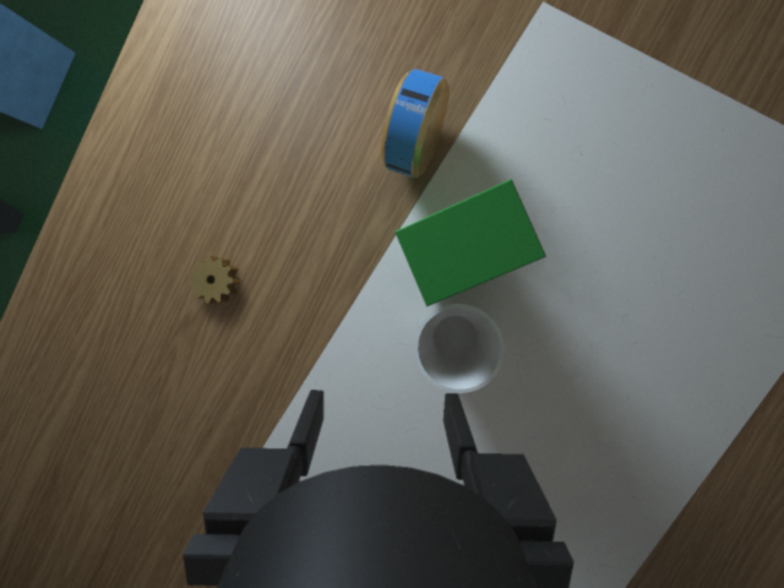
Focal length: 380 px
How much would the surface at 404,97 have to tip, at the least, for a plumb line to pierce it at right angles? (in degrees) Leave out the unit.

4

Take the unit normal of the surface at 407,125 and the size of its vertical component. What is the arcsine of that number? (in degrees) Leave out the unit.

67

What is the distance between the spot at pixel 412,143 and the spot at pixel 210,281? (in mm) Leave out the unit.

254

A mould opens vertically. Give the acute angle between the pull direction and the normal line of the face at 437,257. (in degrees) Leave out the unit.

0

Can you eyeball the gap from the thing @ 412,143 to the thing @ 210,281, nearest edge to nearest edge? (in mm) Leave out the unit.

189

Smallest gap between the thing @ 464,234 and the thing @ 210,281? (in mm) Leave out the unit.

190

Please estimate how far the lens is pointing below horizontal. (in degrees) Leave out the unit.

82

